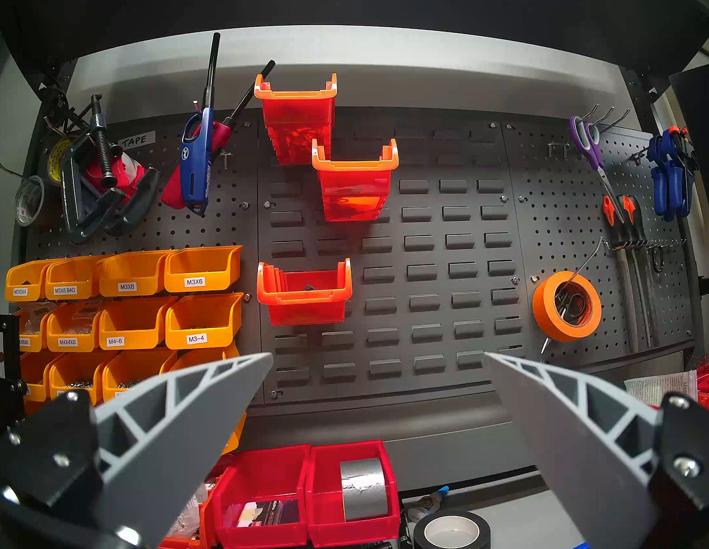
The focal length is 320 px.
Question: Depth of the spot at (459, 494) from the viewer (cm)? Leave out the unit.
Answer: 53.9

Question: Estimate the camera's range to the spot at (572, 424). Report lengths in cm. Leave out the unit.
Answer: 6.4

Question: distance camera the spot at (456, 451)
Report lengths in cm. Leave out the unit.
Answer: 46.4

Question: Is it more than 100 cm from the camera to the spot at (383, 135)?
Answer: no

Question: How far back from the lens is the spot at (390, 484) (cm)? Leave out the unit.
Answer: 34.7

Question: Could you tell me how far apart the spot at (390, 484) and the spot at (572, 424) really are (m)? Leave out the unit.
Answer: 0.353

